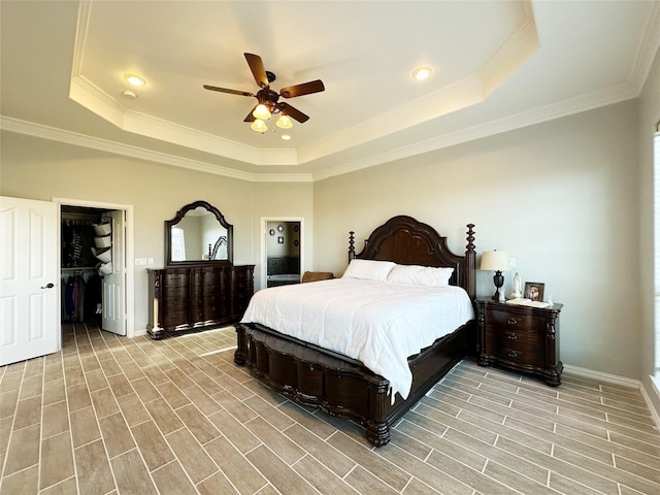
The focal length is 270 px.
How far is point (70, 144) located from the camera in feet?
12.8

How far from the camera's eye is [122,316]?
4480 mm

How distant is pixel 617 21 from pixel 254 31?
9.16 ft

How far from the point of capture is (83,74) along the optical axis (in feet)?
9.71

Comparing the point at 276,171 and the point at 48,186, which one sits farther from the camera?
the point at 276,171

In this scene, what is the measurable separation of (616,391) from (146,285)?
626cm

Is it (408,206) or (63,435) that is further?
(408,206)

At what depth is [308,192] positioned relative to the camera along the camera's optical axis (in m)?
6.04

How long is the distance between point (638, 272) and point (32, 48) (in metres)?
5.82

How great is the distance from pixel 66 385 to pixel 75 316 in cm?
328

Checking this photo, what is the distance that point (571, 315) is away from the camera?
3.11 m

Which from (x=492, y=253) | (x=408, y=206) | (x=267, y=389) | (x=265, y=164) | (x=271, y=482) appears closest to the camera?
(x=271, y=482)

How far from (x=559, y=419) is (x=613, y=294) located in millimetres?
1544

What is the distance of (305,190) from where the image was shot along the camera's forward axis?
19.8ft

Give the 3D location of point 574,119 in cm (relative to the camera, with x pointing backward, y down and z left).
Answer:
(-310, -145, -277)

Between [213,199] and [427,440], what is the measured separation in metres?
5.13

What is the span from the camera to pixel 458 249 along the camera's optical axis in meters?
3.96

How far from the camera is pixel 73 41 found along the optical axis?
2.20 m

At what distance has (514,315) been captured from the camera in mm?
3066

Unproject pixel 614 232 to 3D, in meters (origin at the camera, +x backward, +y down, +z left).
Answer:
(-2.87, -0.16, -2.97)

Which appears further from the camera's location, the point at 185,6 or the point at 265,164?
the point at 265,164

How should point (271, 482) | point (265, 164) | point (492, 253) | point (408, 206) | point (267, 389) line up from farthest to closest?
point (265, 164)
point (408, 206)
point (492, 253)
point (267, 389)
point (271, 482)

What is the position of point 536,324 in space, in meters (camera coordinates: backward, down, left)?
(-2.92, 0.82, -2.20)
